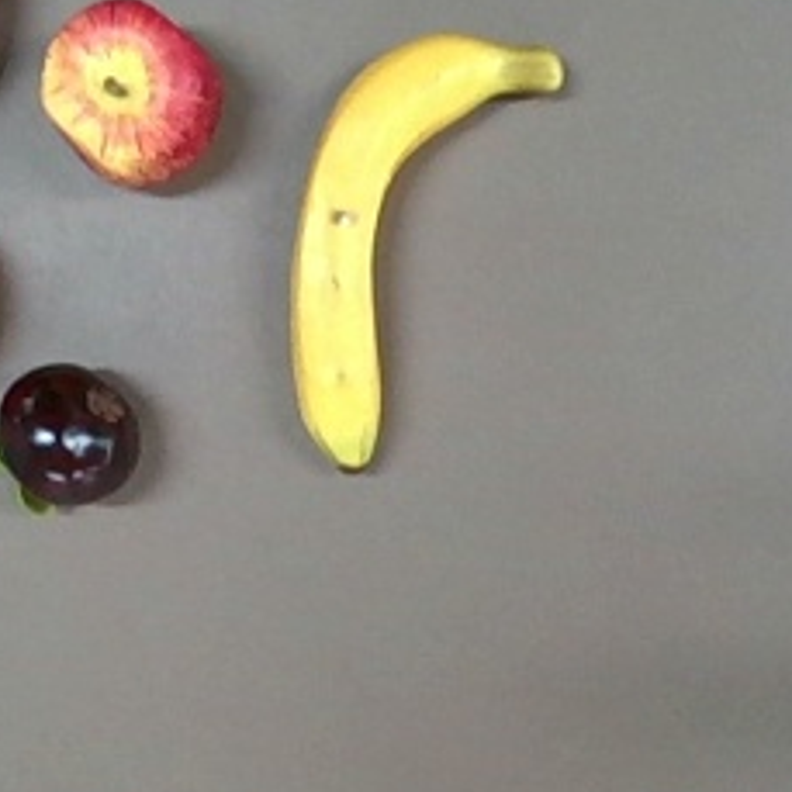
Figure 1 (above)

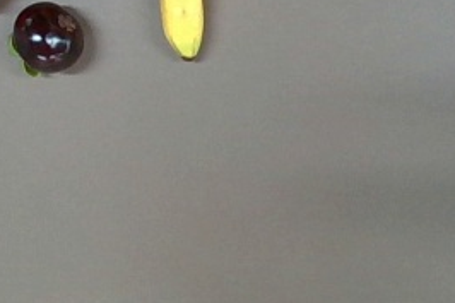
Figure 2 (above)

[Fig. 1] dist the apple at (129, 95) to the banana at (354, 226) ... 10.2 centimetres
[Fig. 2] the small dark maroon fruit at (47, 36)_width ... 5.8 centimetres
